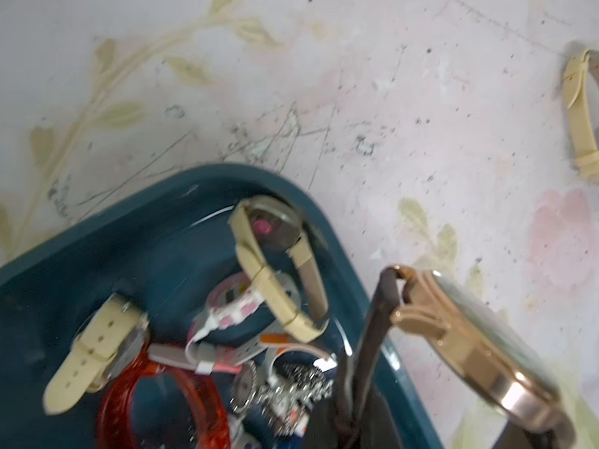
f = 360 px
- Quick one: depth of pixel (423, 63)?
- Maybe 22.0 cm.
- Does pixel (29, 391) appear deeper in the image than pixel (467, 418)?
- No
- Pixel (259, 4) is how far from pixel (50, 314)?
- Best guess: 19.1 cm.
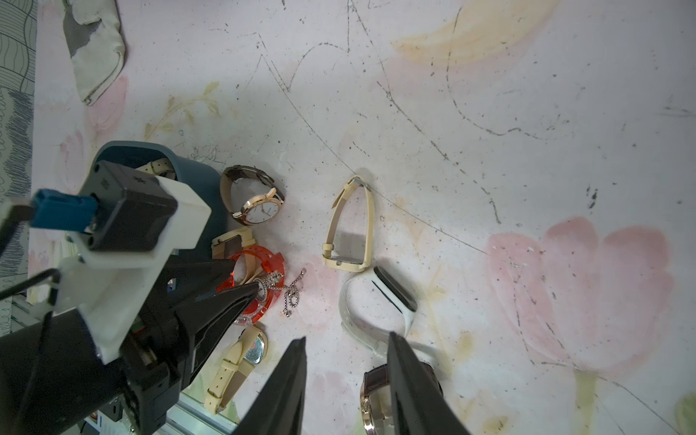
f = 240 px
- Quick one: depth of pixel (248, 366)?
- Maybe 25.9 cm.
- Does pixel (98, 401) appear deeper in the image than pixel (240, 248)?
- No
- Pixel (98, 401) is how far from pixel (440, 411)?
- Best guess: 18.4 cm.
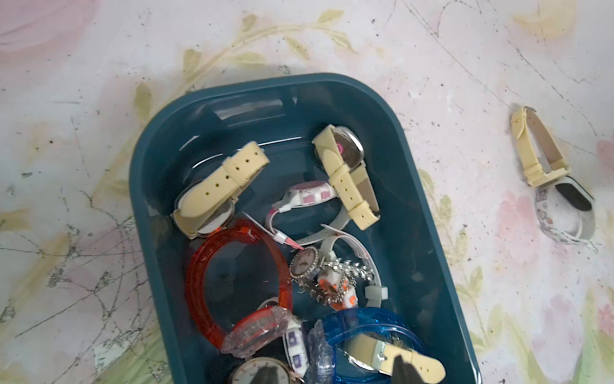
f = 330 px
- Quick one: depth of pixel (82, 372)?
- Maybe 20.5 cm.
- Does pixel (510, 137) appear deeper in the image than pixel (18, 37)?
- Yes
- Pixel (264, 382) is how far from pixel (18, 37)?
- Best guess: 26.9 cm.
